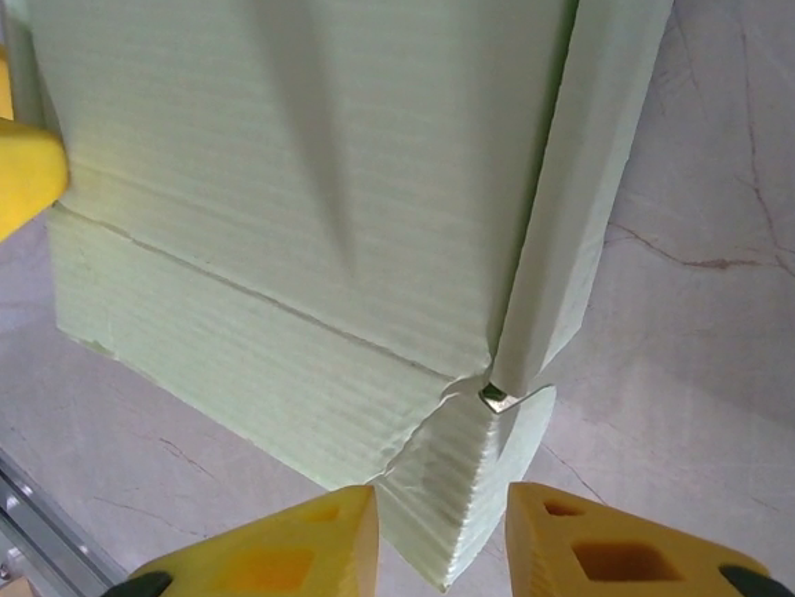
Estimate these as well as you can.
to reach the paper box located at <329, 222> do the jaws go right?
no

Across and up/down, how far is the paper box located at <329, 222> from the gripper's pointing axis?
left: 1.8cm; up: 4.6cm

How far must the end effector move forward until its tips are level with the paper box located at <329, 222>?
1.7cm

